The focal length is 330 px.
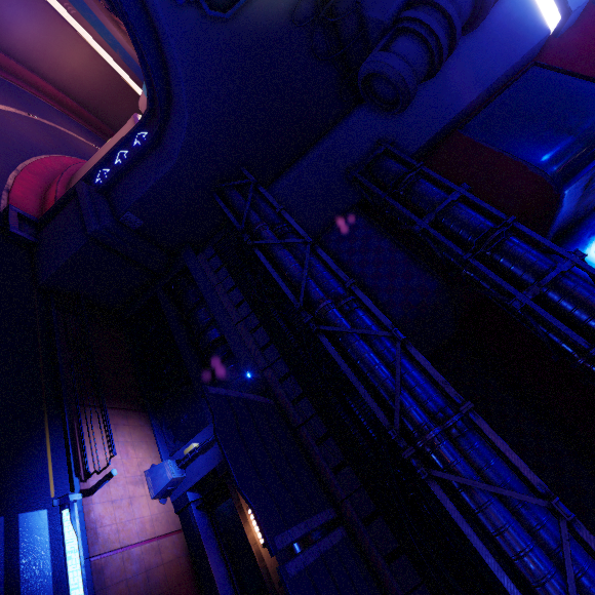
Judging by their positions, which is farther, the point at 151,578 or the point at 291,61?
the point at 291,61

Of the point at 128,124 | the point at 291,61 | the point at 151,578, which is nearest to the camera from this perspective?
the point at 151,578

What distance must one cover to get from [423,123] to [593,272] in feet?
36.3

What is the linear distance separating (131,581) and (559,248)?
1768 cm

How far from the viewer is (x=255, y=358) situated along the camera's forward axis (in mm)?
13498

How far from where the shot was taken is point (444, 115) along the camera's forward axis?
17.7 meters

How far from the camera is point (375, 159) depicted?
17.5 metres

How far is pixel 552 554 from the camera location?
788 cm

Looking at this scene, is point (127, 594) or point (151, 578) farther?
point (151, 578)

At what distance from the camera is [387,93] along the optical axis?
14.1m

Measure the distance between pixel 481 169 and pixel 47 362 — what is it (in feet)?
70.7

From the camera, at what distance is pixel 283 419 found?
11.8m

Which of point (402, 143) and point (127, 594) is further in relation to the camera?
point (402, 143)

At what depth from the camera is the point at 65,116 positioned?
121ft

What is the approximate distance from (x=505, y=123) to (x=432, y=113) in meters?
3.84

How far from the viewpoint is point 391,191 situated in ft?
56.7

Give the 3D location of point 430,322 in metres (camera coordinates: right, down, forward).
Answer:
(6.41, 1.17, 16.11)

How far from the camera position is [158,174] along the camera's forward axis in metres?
14.7

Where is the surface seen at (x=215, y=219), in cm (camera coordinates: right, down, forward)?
(-450, -436, 1780)

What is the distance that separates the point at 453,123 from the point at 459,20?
5731 millimetres

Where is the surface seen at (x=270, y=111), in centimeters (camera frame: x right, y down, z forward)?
(-130, -888, 1524)

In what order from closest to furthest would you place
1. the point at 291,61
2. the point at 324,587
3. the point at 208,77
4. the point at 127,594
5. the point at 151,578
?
1. the point at 324,587
2. the point at 127,594
3. the point at 151,578
4. the point at 208,77
5. the point at 291,61

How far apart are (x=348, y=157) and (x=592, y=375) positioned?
46.3ft
